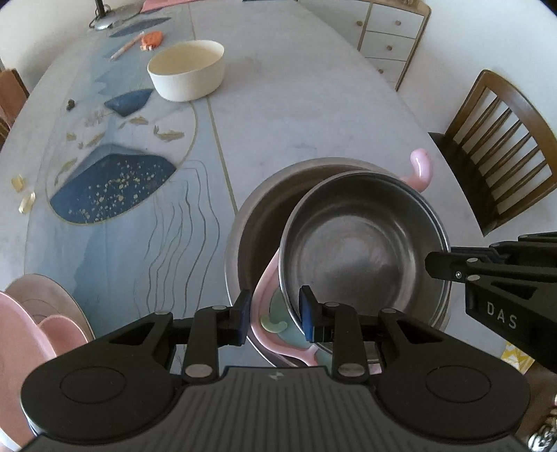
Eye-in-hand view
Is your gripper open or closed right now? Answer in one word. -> Open
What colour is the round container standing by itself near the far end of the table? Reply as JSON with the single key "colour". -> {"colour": "white"}
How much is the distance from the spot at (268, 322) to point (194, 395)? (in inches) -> ~3.8 in
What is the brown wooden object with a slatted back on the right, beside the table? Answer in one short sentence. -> It is a chair.
